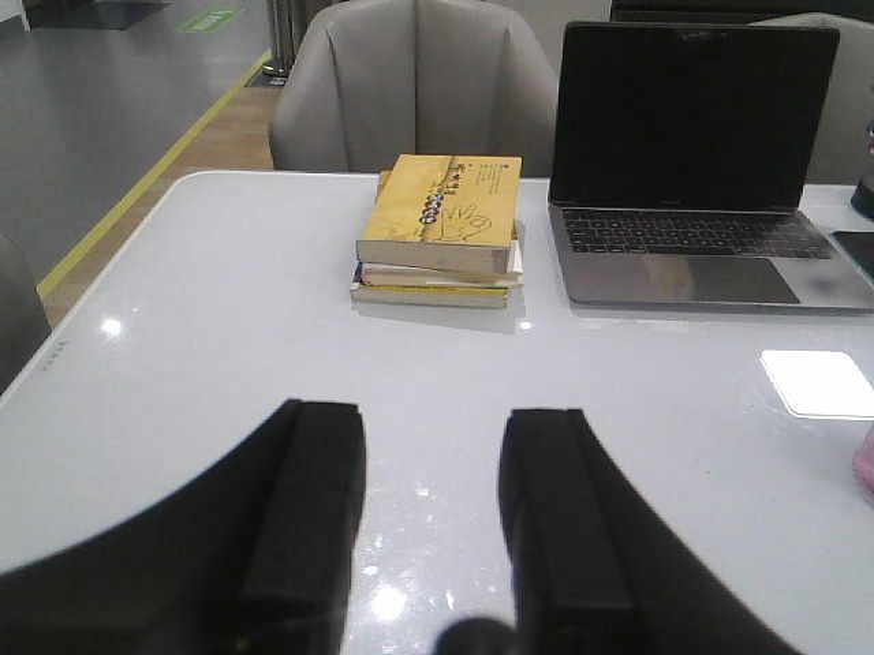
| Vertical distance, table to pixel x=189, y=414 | 0.0 inches |
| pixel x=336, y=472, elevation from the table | 12.0 inches |
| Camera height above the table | 14.9 inches |
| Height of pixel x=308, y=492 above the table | 12.0 inches |
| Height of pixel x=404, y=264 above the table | 1.6 inches |
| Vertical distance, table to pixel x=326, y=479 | 12.0 inches |
